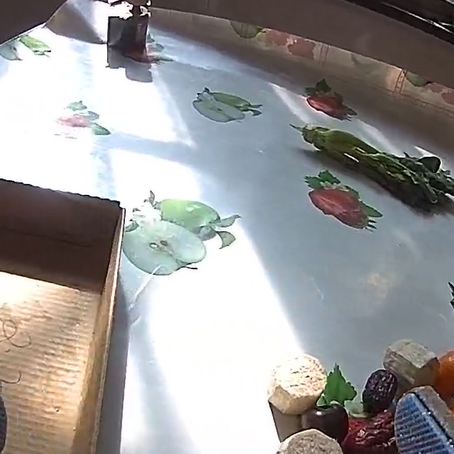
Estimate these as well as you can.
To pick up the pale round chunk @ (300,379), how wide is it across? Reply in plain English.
0.028 metres wide.
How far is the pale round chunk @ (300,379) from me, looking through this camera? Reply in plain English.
0.242 metres.
